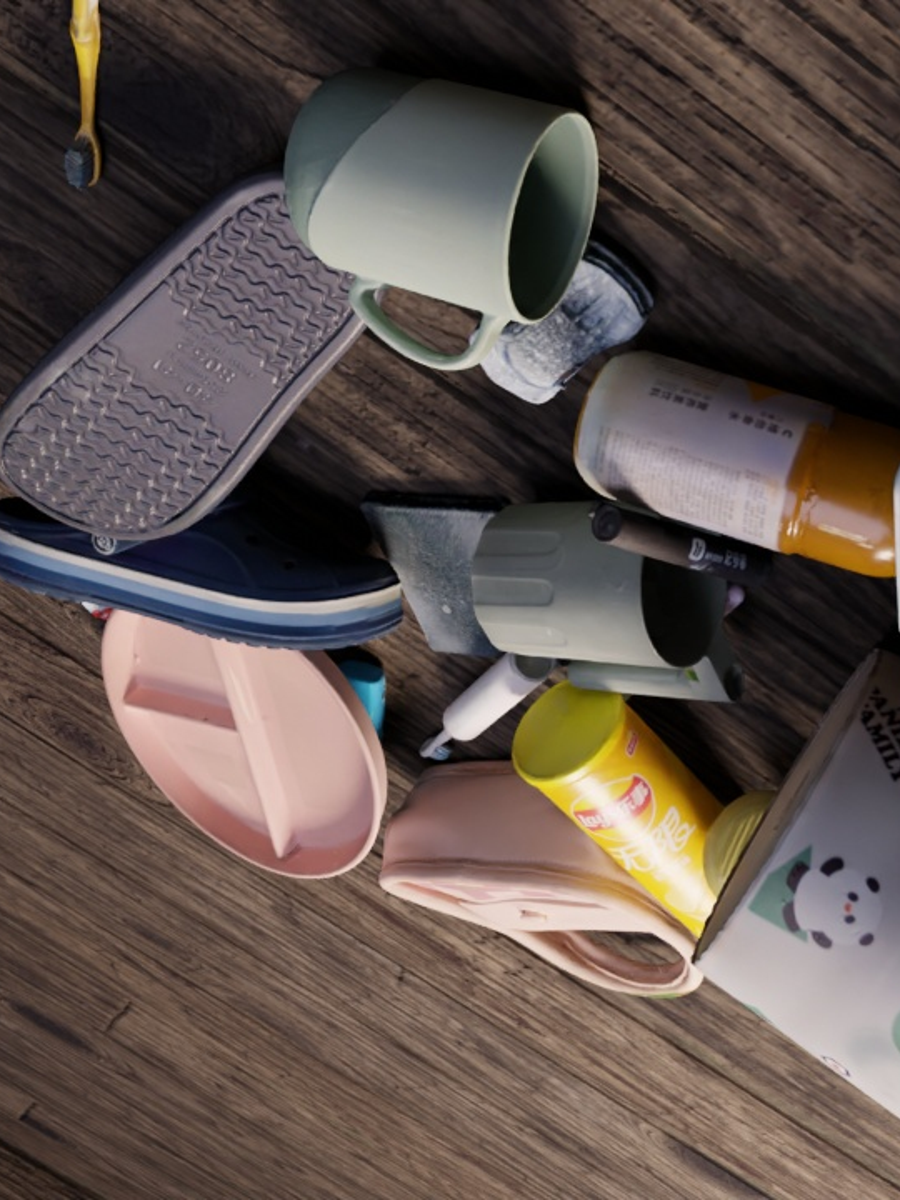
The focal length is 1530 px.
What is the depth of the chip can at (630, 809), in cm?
89.4
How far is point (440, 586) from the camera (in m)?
0.855
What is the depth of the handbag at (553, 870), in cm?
103.8
